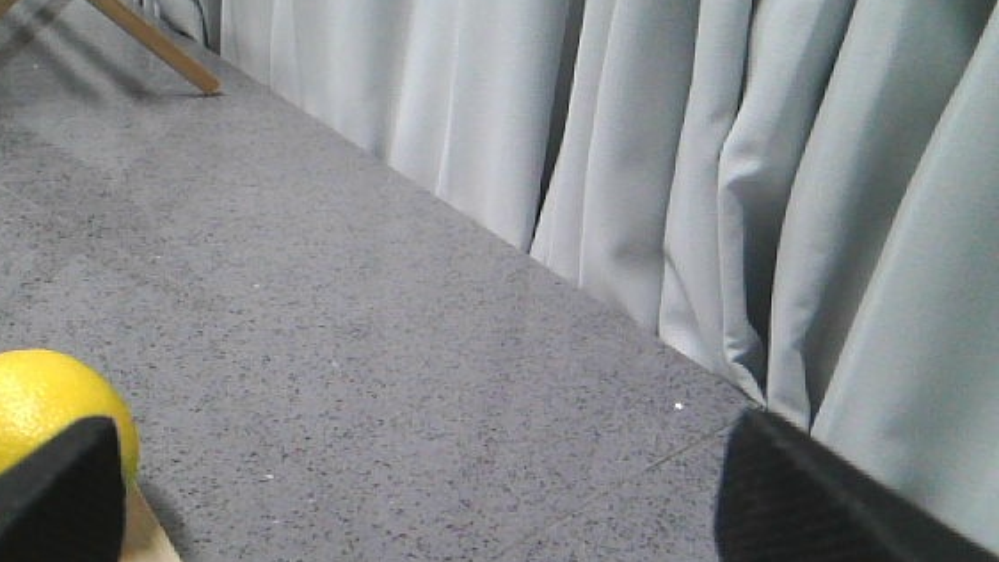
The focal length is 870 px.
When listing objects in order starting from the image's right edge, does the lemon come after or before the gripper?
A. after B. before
A
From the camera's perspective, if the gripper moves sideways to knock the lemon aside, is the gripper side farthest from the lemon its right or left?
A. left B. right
B
